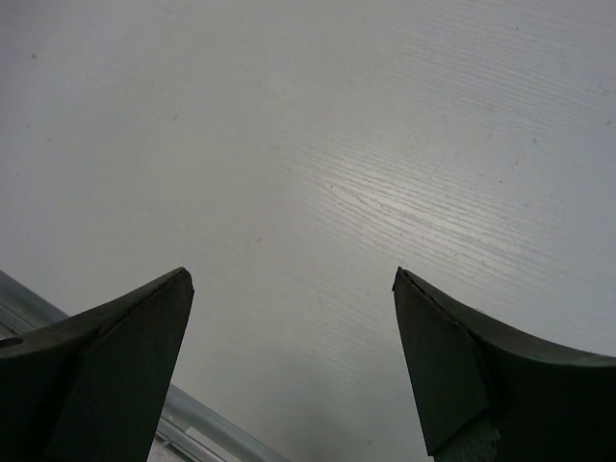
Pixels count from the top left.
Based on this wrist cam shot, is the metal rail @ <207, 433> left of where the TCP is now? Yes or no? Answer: yes
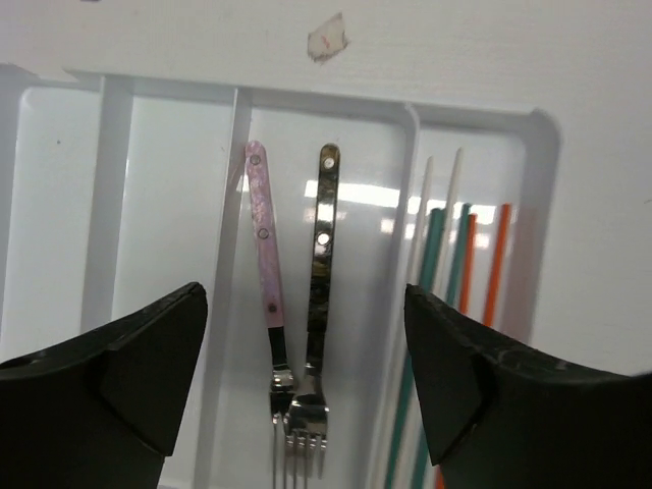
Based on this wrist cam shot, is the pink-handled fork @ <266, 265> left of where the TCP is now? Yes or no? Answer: yes
